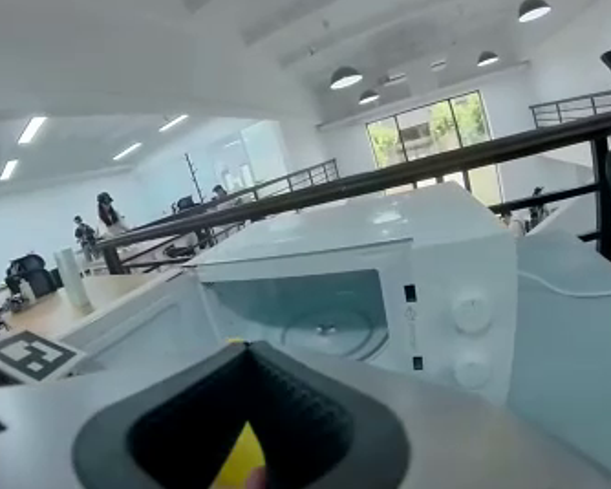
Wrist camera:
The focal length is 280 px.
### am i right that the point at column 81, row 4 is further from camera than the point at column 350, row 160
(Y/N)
N.

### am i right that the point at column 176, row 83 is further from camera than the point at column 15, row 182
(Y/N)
N.

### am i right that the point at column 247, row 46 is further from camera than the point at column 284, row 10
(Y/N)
Y.

